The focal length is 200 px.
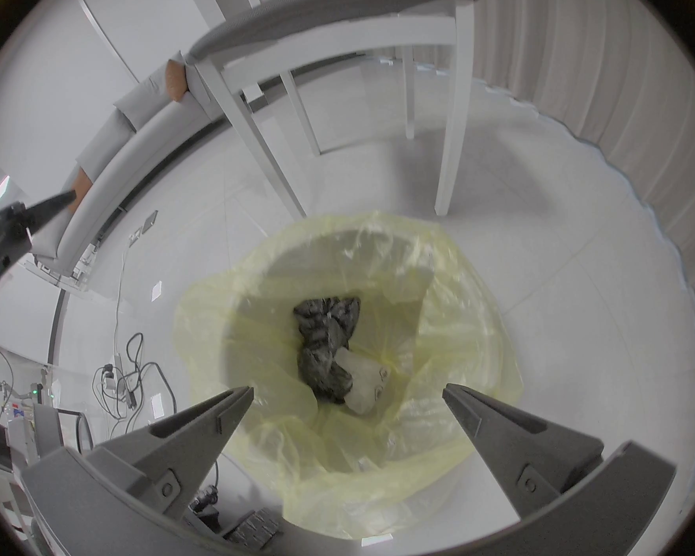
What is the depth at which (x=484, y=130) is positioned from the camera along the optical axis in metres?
0.46

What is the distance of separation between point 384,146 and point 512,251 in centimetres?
41.1

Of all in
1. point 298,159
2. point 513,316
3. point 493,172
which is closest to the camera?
point 513,316

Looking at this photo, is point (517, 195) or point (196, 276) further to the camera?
point (196, 276)

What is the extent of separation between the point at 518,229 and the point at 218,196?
0.84m

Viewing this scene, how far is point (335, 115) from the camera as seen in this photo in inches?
23.79

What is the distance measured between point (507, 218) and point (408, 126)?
1.205 feet

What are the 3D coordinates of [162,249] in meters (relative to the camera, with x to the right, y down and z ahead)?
(-0.665, -0.111, 0.578)

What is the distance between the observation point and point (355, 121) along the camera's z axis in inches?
22.35

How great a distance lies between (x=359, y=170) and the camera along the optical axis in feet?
1.61

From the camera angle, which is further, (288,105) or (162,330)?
(288,105)

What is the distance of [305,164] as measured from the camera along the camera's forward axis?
540 mm

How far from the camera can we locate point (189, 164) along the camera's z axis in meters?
0.74

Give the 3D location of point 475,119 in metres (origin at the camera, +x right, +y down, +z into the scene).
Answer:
(0.398, -0.497, 0.481)

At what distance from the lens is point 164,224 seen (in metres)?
0.63

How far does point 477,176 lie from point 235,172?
726 millimetres

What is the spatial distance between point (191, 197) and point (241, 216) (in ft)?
1.12

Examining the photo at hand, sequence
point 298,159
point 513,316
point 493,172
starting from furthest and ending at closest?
point 298,159 > point 493,172 > point 513,316

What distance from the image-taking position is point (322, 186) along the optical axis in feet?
1.63

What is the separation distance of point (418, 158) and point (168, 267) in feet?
2.66

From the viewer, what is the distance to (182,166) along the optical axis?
75.7 cm

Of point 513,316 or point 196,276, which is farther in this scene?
point 196,276

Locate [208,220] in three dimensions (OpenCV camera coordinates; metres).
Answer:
(-0.433, -0.182, 0.556)
